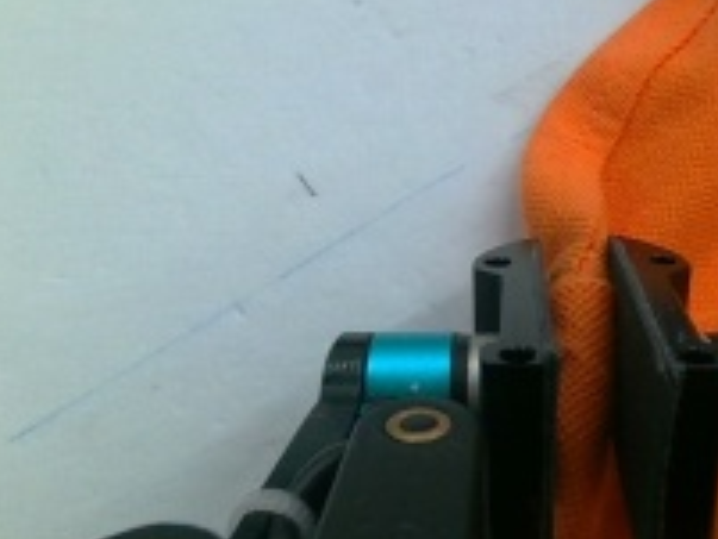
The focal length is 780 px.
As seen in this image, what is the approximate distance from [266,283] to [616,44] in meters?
0.073

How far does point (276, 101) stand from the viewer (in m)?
0.138

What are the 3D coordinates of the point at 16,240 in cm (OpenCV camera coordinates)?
(-5.0, -0.4, 12.6)

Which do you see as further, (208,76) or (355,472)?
(208,76)

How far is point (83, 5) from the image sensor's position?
151 millimetres

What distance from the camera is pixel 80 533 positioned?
102 millimetres

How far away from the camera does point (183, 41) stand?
5.75 inches

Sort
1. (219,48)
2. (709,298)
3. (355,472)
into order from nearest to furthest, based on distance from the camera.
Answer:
(355,472) < (709,298) < (219,48)

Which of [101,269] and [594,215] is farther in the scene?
[101,269]

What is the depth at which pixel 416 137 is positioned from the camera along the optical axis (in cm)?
13.3

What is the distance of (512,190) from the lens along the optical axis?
0.413 ft

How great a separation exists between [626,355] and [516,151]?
0.180 ft

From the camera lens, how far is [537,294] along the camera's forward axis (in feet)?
0.280

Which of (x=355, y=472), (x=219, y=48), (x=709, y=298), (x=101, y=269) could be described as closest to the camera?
(x=355, y=472)

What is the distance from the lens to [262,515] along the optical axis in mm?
67

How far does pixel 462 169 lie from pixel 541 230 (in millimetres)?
29

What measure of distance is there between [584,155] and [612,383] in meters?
0.039

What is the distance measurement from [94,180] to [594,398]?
0.085 meters

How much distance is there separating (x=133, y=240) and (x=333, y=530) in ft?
0.252

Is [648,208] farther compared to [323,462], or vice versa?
[648,208]

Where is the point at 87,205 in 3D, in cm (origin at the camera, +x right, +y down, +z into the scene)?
(-4.0, -1.0, 12.9)

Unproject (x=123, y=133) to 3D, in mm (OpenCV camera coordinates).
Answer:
(-37, -22, 136)

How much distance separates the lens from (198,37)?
0.480ft
